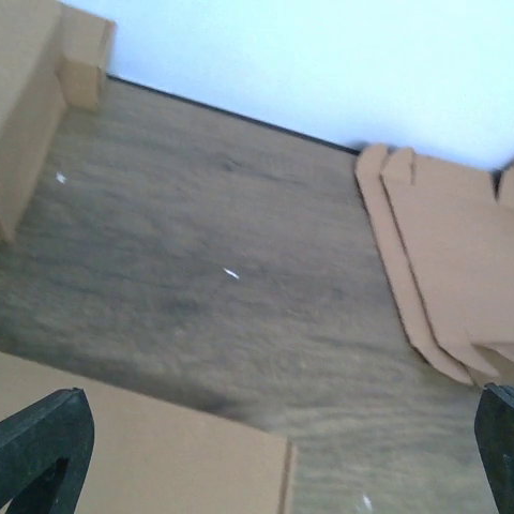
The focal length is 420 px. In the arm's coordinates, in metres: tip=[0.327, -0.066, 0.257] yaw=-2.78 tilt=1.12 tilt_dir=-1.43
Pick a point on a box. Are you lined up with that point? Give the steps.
Box: at (164, 457)
Going straight down, the gripper lands at: (151, 503)
Gap right in the picture ≈ 0.004 m
Gap up in the picture ≈ 0.024 m
Picture right, in the arm's axes = (cos(yaw), sin(yaw)) = (cos(-2.78), sin(-2.78)) = (-0.935, -0.354)
Picture up, in the arm's axes = (-sin(yaw), cos(yaw)) = (0.354, -0.935)
Move = gap right × picture right + gap up × picture up = 0.004 × (-0.935, -0.354) + 0.024 × (0.354, -0.935) = (0.005, -0.024) m
Goal = tip + move = (0.327, -0.066) + (0.005, -0.024) = (0.332, -0.090) m
Length of the move = √(0.005² + (-0.024)²) = 0.025 m
Lined up (within 0.02 m)? 0.025 ≥ 0.02, so no
